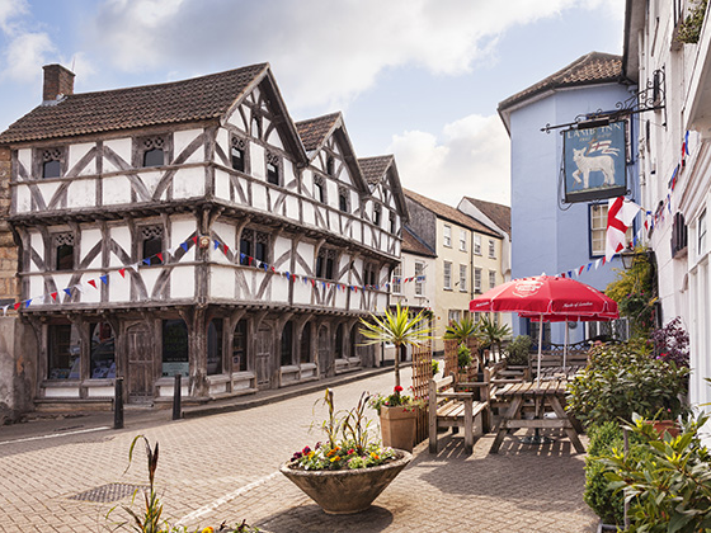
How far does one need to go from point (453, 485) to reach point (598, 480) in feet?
8.12

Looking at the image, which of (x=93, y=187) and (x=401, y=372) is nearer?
(x=93, y=187)

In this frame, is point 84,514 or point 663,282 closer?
point 84,514

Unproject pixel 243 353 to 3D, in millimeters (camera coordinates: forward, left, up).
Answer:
(21214, 3589, -2780)

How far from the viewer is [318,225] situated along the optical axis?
2388 cm

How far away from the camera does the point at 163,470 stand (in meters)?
9.77

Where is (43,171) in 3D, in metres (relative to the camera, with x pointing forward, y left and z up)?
(20.71, 9.66, 2.93)

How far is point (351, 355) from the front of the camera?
97.3 ft

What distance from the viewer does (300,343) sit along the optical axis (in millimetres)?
24115

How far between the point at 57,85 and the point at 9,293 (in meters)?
7.73

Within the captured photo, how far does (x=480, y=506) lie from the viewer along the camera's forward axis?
21.8ft

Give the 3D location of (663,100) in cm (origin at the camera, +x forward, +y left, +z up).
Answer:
(1073, -505, 272)

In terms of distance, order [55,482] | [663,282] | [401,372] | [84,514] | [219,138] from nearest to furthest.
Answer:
1. [84,514]
2. [55,482]
3. [663,282]
4. [219,138]
5. [401,372]

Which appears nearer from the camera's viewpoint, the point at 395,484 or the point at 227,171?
the point at 395,484

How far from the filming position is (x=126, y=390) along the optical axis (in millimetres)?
19819

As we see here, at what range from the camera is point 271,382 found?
22.2 meters

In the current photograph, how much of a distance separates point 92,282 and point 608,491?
55.9 ft

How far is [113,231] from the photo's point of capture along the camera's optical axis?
64.4ft

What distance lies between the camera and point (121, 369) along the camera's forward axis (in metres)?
19.9

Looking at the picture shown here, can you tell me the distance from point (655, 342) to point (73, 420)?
15899 millimetres

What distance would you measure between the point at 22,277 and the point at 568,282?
16.9 m

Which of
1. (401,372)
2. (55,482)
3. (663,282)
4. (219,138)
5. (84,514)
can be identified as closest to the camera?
(84,514)

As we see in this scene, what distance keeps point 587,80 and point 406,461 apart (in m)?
17.9
